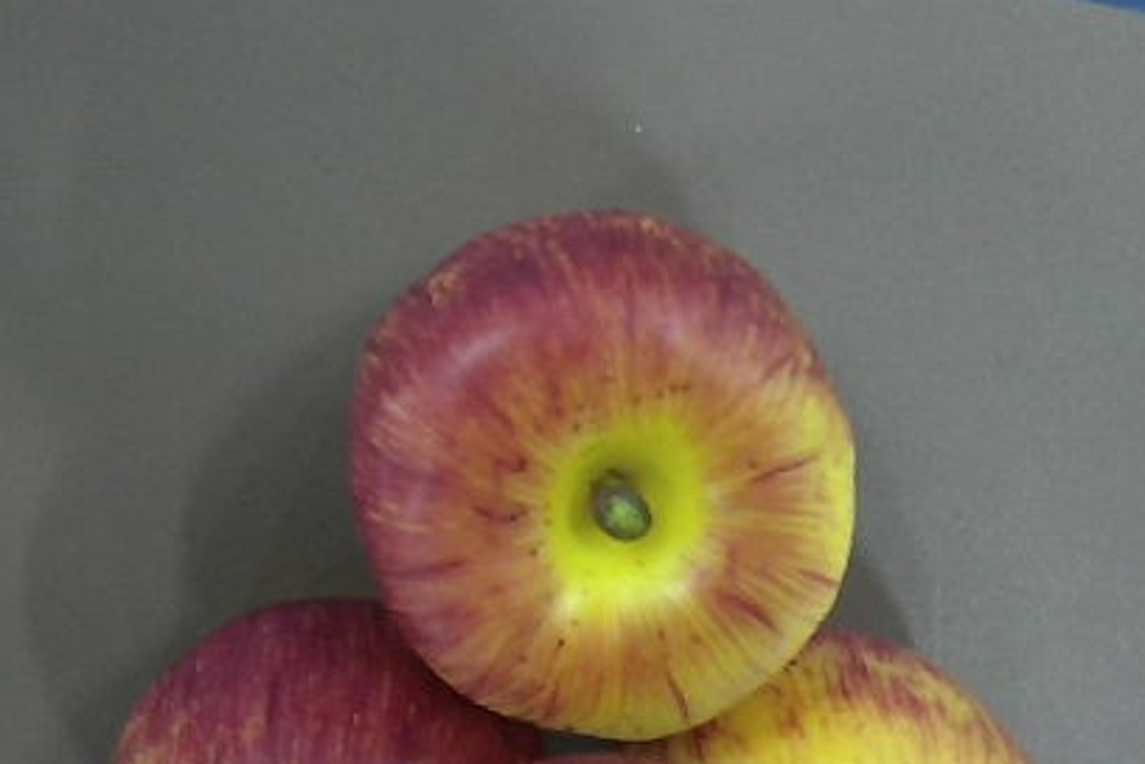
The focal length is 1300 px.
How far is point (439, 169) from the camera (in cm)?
21.6
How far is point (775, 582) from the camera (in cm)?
16.3
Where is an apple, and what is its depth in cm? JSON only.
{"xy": [601, 442], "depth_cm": 16.2}
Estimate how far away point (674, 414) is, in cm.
16.2
